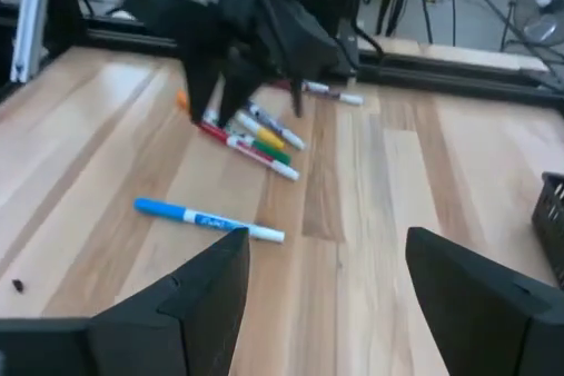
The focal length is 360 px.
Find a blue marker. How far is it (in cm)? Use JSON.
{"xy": [204, 220], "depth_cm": 31.3}
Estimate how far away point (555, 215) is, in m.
0.312
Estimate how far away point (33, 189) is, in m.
0.330
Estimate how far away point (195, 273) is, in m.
0.075
